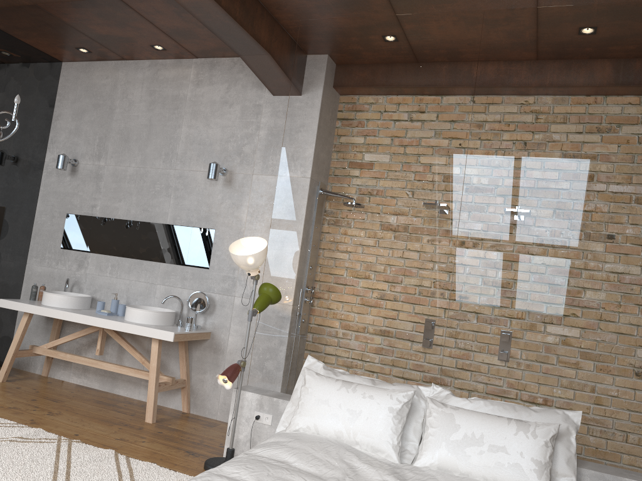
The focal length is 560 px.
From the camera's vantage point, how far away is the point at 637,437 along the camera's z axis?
3235 mm

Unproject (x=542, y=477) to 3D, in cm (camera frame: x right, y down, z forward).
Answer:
(113, 121, 283)

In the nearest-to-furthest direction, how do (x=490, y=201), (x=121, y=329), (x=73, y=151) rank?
(x=490, y=201) → (x=121, y=329) → (x=73, y=151)

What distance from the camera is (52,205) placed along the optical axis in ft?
19.5

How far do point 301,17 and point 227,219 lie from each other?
1.89 m

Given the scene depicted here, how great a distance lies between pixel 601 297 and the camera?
339 centimetres

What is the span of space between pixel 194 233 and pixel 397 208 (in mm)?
2198

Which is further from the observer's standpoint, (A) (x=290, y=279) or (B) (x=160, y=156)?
(B) (x=160, y=156)

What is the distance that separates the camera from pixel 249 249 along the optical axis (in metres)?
3.86

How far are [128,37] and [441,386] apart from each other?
4.17 meters

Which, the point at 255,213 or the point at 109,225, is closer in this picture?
the point at 255,213

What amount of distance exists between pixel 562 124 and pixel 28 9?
14.8ft

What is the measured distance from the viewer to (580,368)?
3.38 metres

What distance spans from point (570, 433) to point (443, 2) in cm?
288

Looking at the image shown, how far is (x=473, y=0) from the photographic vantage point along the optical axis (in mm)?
3778

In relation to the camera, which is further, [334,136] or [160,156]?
[160,156]

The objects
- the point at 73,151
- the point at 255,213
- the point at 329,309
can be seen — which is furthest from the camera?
the point at 73,151

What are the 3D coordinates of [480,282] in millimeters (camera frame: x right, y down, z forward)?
(1050, 278, 3658)

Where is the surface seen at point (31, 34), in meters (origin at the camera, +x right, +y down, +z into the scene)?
(-2.85, -2.03, 5.47)

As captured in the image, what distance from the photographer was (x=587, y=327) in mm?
3400

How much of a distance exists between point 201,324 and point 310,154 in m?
1.97

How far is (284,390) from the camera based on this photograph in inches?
160

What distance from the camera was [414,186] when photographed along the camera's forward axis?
3900mm
